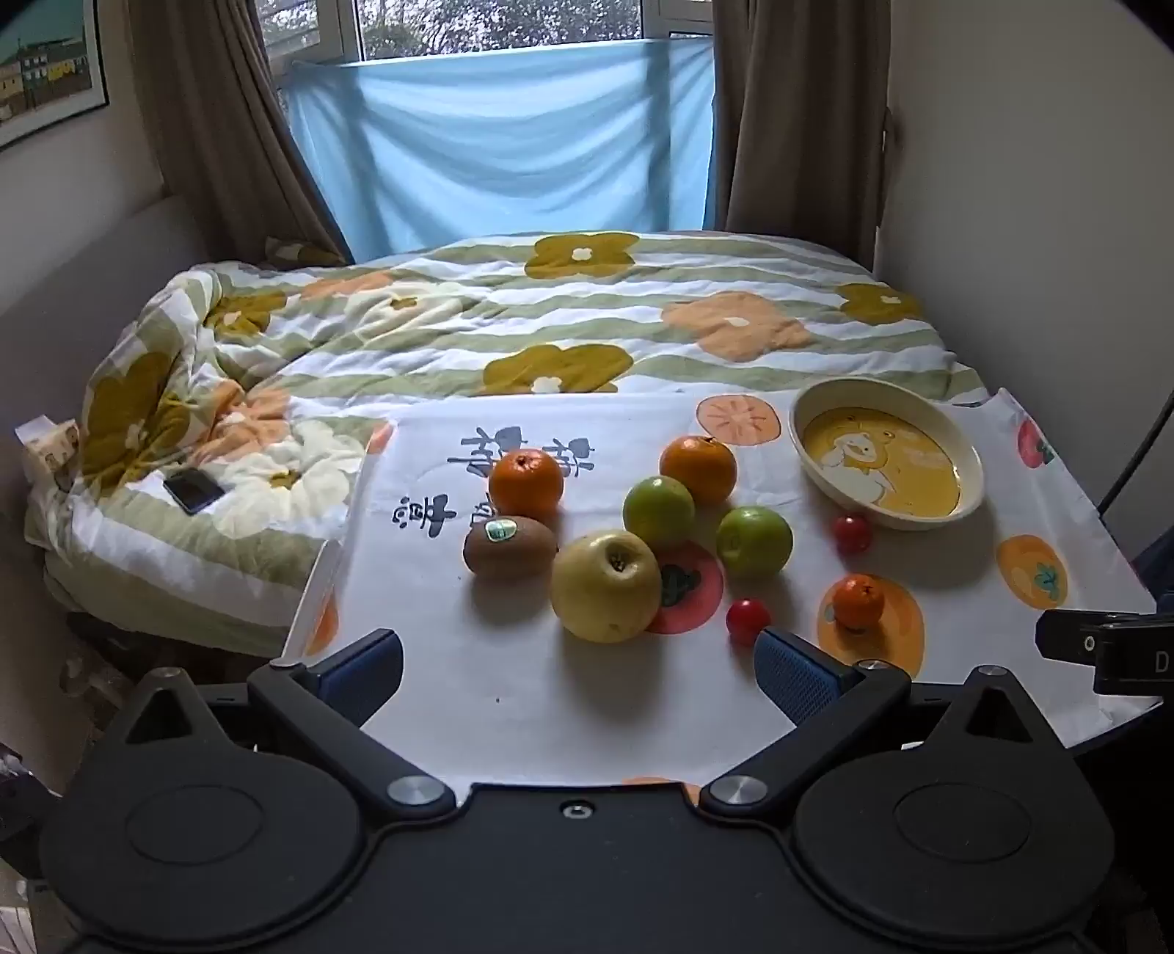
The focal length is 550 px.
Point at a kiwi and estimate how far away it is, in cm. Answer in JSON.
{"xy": [503, 548], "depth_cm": 37.1}
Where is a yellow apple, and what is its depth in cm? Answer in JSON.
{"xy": [605, 581], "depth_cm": 32.1}
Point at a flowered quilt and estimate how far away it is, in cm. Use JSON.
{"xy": [250, 376], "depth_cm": 97.7}
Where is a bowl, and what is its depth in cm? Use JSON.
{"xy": [878, 398], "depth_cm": 49.4}
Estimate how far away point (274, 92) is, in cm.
108.1
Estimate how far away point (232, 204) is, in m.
1.300
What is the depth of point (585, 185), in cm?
149.3
